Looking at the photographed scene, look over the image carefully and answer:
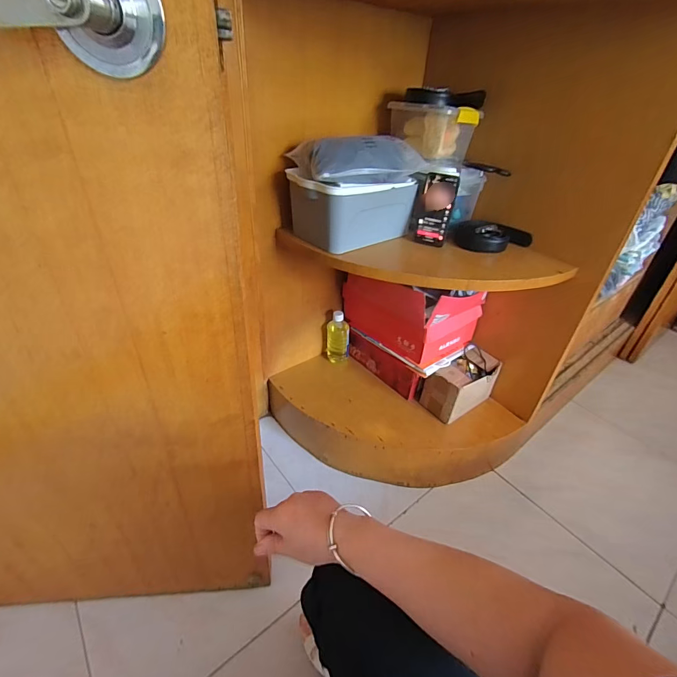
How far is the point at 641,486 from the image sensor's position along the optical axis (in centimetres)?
117.0

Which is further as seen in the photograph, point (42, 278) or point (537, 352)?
point (537, 352)

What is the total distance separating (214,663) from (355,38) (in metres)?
1.308

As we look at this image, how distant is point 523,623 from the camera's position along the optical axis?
0.289 metres

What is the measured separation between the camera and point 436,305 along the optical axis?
0.847 meters

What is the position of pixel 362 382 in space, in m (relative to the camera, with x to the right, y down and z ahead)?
(0.072, 0.134, 1.119)

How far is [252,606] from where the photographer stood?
0.781 m

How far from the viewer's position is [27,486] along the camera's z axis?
525mm

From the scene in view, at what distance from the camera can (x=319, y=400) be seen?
105.8cm

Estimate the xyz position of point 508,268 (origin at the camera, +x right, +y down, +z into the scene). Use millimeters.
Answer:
(391, -161, 850)

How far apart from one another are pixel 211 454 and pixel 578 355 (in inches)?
53.01

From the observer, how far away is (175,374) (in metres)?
0.437

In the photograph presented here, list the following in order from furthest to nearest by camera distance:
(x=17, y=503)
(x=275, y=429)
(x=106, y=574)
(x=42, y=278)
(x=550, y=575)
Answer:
(x=275, y=429) > (x=550, y=575) > (x=106, y=574) > (x=17, y=503) > (x=42, y=278)

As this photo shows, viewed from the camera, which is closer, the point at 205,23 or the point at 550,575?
the point at 205,23

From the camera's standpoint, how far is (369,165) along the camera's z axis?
30.52 inches

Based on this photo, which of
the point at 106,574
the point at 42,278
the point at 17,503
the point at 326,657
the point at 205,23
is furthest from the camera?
the point at 106,574

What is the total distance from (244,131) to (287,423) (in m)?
0.790

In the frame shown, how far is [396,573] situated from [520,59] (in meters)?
1.003

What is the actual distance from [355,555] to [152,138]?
41.7cm

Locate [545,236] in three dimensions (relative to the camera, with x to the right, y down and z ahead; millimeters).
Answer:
(491, -243, 880)

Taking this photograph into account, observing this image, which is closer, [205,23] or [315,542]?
[205,23]

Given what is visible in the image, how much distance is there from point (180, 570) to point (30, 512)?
29.1cm

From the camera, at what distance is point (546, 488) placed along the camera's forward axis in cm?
115.9
